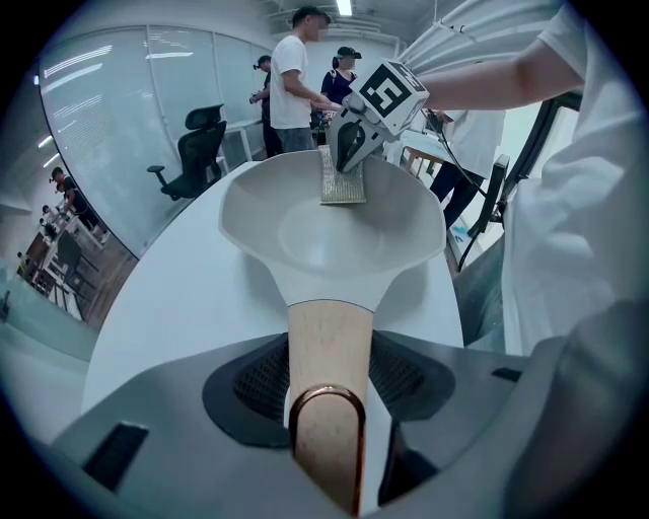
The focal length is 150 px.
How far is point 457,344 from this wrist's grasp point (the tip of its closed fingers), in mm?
186

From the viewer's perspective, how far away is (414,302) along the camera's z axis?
0.189 m

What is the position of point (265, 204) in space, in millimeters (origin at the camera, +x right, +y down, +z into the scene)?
(-111, -95, 260)

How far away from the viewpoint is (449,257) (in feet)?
4.112

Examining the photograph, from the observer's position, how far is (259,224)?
235 millimetres

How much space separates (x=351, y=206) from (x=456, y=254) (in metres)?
1.492

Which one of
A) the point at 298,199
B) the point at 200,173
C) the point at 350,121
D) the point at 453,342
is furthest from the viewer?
the point at 200,173

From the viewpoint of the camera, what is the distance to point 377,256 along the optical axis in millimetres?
234

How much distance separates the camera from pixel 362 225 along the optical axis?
0.273 m

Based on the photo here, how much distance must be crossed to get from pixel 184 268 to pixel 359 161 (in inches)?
14.36

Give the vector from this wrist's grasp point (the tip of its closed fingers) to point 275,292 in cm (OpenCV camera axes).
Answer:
(-7.5, -0.5, 8.5)

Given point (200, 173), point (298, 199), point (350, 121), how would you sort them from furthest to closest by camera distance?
point (200, 173), point (298, 199), point (350, 121)

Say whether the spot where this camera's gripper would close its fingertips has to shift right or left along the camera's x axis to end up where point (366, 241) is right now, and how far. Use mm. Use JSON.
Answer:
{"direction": "right", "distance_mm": 61}

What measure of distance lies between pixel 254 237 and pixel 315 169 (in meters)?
0.199

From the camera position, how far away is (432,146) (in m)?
1.104

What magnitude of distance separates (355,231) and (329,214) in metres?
0.064

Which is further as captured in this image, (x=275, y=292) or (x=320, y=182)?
(x=320, y=182)

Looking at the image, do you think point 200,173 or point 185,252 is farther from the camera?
point 200,173

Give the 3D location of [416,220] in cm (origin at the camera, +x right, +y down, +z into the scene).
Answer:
(13.8, -5.5, 21.2)

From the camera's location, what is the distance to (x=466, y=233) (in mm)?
1297

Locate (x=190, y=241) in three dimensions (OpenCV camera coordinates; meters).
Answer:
(-0.268, -0.029, 0.243)

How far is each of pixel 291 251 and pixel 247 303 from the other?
0.331 ft

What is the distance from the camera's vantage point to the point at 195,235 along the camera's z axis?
252 mm

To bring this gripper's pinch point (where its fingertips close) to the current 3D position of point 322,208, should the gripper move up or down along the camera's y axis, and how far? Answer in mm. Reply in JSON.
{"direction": "up", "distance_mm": 151}

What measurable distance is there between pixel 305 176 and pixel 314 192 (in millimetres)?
38

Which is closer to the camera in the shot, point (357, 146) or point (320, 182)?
point (357, 146)

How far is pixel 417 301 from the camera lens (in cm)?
19.0
